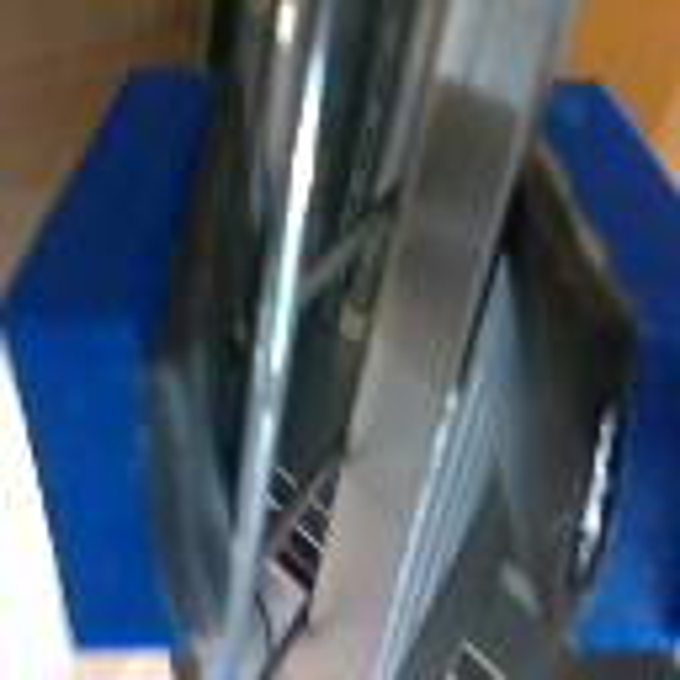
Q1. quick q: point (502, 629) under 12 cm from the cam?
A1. no

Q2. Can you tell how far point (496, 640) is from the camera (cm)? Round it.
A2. 24 cm or so.

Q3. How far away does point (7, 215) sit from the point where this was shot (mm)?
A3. Roughly 145 mm from the viewpoint.

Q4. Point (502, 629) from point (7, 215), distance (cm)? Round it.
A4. approx 19 cm

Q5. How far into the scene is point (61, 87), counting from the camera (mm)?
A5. It's 149 mm away.

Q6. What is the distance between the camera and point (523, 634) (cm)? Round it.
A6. Somewhere near 24 cm.

